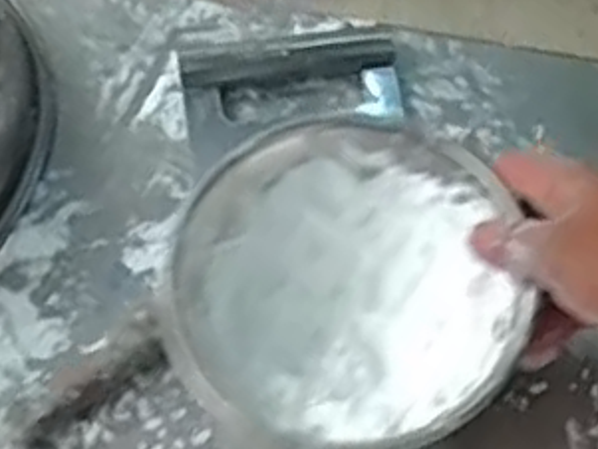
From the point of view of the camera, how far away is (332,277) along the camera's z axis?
0.610 metres

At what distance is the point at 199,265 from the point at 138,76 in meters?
0.177

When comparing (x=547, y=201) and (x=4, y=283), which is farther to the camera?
(x=4, y=283)

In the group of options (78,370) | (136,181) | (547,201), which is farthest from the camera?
(136,181)

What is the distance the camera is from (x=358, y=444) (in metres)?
0.514

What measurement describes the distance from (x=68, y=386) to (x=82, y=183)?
13.2cm

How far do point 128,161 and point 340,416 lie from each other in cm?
21.2

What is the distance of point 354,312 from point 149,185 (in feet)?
0.463

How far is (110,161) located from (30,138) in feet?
0.171

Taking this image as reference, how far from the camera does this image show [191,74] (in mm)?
682

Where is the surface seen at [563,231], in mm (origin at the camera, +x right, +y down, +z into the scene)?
(115, 3, 500)

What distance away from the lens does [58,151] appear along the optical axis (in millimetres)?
679

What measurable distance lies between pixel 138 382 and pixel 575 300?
0.231 metres

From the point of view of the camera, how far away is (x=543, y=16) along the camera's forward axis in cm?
185.7

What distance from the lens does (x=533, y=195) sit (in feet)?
1.770

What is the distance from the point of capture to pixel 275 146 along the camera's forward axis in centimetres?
57.1

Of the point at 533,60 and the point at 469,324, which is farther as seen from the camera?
the point at 533,60

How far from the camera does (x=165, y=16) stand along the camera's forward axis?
72.9 cm

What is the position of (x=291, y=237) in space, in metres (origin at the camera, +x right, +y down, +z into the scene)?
(-0.004, 0.007, 0.605)

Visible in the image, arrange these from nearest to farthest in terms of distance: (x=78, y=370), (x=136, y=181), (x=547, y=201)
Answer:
(x=547, y=201) → (x=78, y=370) → (x=136, y=181)

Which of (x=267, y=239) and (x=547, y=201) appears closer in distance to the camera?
(x=547, y=201)

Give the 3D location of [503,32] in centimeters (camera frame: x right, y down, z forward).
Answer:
(32.9, -30.9, 185.4)

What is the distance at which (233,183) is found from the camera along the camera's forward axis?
591 mm
